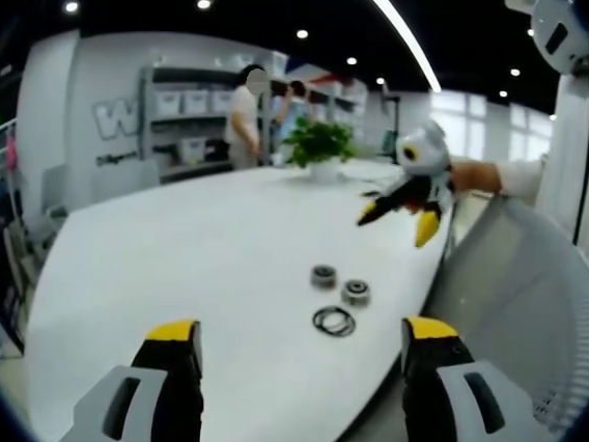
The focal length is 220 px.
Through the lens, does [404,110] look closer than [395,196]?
No

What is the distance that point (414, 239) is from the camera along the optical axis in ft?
1.557

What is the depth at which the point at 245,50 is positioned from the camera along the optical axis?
2493mm

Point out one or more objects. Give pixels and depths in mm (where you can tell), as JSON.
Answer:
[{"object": "rings", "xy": [333, 321]}, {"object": "wheels", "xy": [324, 274], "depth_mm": 325}]

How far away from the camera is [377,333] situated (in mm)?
233

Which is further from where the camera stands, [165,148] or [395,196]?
[165,148]

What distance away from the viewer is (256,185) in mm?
964

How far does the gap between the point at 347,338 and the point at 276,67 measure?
3.170 meters

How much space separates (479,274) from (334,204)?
51.2 centimetres

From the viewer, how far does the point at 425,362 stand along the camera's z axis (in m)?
0.062

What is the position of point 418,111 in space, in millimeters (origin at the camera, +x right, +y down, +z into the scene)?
(2845, -2519, 4041)

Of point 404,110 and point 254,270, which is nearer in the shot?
point 254,270

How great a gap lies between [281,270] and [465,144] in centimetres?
513.8

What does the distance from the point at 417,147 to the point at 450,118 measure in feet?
16.762

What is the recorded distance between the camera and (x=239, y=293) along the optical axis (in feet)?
1.008

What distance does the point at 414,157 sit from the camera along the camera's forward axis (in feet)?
0.937

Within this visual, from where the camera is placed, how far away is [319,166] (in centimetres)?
98.2

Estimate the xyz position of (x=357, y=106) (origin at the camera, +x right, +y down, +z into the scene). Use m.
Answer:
(1.320, -2.422, 4.081)
